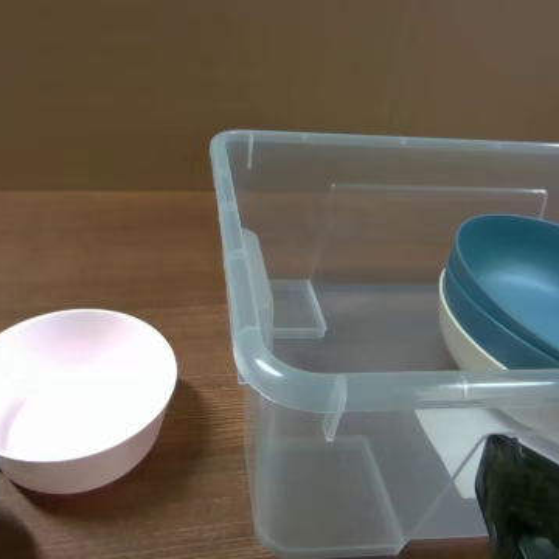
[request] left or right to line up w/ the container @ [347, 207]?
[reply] I'd say right.
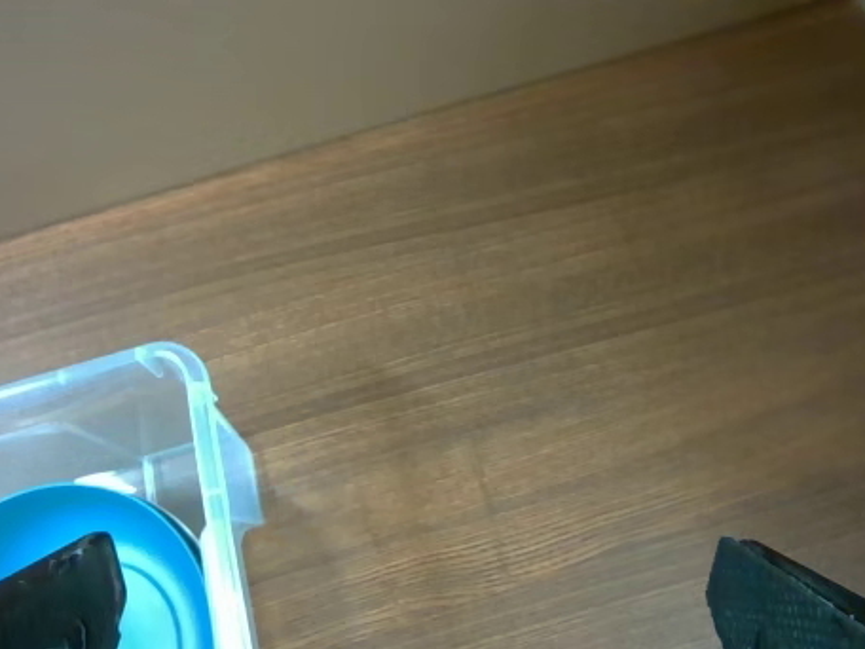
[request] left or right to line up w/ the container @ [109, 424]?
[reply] I'd say left.
